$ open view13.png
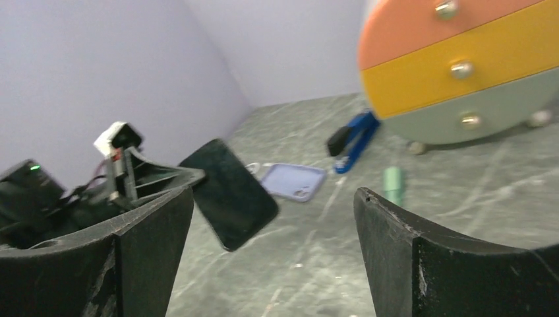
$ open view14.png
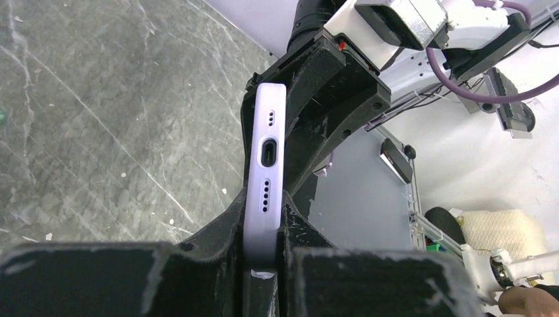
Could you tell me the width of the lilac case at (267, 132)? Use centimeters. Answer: About 1.3 centimetres.
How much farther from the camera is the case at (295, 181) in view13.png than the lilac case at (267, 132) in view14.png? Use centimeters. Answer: 45.6 centimetres.
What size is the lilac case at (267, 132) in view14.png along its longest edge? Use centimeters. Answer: About 7.7 centimetres.
